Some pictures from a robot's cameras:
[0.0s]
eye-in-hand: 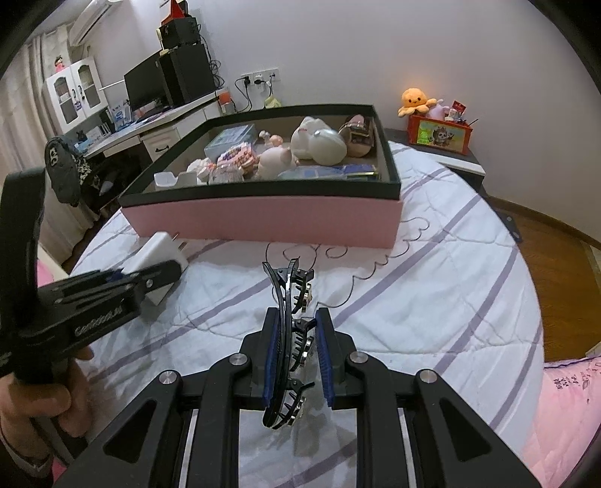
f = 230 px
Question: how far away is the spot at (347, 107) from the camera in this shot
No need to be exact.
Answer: About 0.28m.

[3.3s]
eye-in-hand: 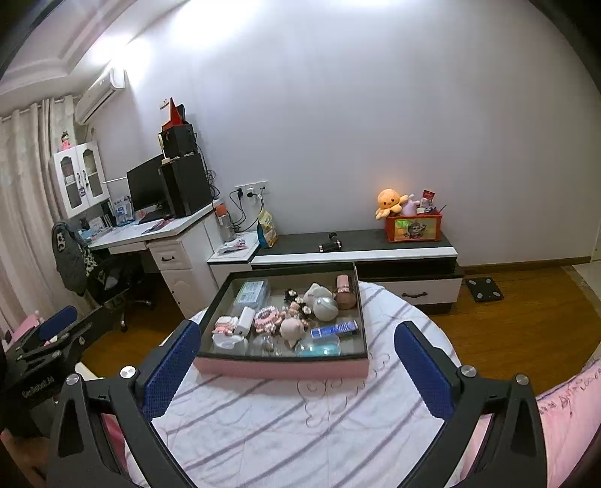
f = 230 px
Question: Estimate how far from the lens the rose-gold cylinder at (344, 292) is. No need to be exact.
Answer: About 0.41m.

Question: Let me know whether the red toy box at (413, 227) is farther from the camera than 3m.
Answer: No.

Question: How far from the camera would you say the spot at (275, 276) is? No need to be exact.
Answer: About 0.50m.

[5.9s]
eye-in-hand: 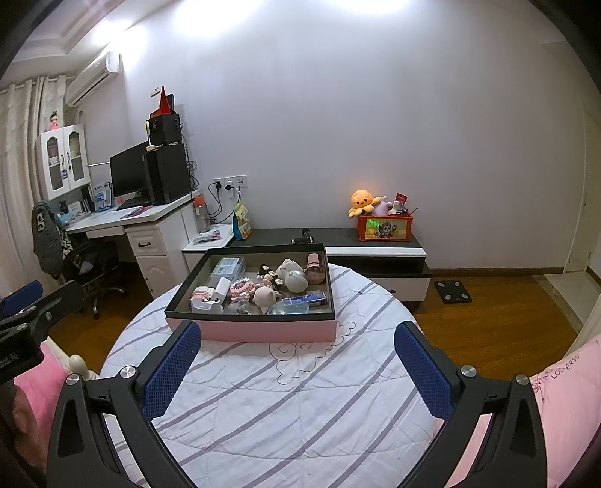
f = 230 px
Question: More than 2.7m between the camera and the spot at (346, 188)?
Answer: No.

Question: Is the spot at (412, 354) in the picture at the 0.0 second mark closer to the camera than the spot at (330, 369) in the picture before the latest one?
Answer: Yes.

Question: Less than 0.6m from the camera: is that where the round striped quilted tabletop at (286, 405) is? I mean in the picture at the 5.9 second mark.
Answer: Yes.

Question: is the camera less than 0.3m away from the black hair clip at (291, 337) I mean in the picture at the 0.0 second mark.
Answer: Yes.

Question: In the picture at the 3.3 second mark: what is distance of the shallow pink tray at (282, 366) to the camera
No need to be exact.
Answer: About 0.29m.

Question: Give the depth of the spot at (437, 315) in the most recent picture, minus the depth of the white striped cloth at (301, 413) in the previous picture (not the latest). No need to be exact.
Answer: 0.98m.

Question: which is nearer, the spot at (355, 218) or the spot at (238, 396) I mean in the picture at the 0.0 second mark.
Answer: The spot at (238, 396).

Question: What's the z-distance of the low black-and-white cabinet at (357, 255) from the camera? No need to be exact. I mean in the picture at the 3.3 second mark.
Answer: About 1.19m.

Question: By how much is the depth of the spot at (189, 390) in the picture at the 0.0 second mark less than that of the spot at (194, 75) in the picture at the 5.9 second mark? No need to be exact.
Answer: 1.07m.

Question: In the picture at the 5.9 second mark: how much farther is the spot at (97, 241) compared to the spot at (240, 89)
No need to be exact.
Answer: About 0.28m.

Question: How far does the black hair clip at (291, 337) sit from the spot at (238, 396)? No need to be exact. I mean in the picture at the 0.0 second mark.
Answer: About 0.05m.

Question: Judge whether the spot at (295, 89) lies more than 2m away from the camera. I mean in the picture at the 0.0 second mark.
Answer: No.

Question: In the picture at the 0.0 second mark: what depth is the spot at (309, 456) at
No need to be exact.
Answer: About 0.09m.

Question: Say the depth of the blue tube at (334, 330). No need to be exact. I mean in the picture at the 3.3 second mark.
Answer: About 0.36m.

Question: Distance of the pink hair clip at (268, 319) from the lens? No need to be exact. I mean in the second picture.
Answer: About 0.40m.

